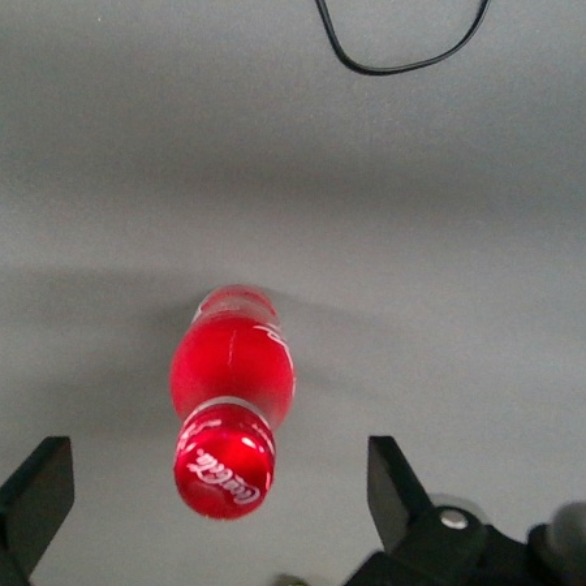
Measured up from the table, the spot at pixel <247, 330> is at 12 cm.
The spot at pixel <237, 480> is 18 cm above the table.
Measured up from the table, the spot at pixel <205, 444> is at 18 cm.
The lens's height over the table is 30 cm.
